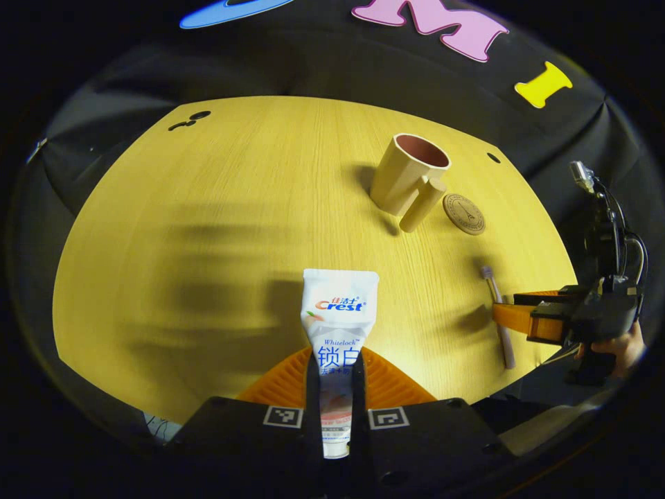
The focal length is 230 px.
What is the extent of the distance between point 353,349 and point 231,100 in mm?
636

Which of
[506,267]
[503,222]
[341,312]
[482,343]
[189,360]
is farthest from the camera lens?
[503,222]

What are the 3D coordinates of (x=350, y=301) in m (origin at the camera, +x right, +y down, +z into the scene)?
(0.011, 0.038, 0.136)

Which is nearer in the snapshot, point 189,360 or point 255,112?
point 189,360

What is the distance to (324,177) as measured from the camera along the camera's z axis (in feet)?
1.00

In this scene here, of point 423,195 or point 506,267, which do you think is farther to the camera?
point 506,267

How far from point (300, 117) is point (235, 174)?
0.23 metres

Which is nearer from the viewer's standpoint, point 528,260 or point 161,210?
point 161,210

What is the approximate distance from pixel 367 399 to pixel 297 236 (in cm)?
20.4

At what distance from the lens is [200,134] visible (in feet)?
1.04

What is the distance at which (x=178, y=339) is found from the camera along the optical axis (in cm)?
16.9

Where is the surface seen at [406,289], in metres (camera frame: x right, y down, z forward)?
(0.085, 0.052, 0.243)

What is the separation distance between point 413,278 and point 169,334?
287 millimetres

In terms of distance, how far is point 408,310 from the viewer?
0.23 meters

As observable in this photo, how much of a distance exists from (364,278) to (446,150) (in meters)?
0.49

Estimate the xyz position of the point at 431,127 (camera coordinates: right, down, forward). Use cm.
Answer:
(27.9, -40.0, 49.9)

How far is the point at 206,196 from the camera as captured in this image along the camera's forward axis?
10.05 inches

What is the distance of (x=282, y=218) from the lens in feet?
0.85

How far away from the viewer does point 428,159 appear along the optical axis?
25.3 cm

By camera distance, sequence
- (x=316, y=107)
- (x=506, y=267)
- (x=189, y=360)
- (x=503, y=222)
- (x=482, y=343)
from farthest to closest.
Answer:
(x=316, y=107)
(x=503, y=222)
(x=506, y=267)
(x=482, y=343)
(x=189, y=360)

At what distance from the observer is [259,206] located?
26.1 cm

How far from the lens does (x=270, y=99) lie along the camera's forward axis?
0.42m

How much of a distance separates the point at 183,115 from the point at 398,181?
1.754 ft
